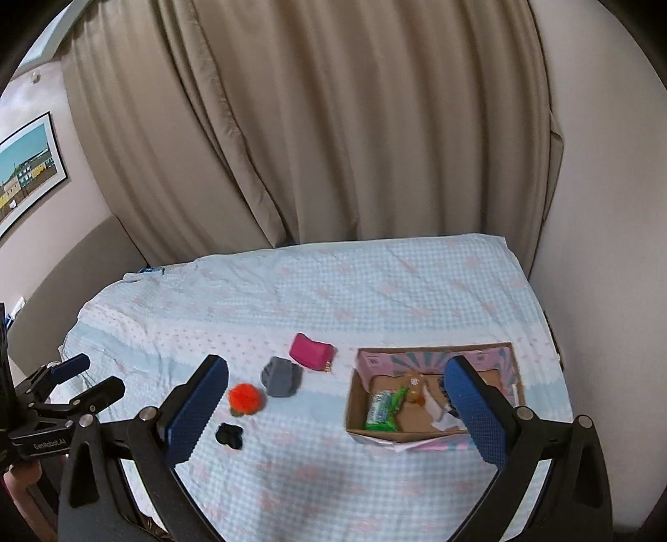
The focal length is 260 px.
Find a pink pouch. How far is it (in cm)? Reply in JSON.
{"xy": [313, 354], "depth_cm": 52.7}
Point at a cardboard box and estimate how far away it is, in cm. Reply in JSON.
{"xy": [413, 420], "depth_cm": 40.0}
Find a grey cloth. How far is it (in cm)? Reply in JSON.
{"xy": [281, 375], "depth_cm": 49.2}
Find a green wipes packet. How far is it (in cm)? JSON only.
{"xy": [385, 403], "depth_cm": 40.5}
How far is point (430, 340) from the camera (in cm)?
51.8
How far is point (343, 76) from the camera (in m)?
0.574
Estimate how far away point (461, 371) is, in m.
0.092
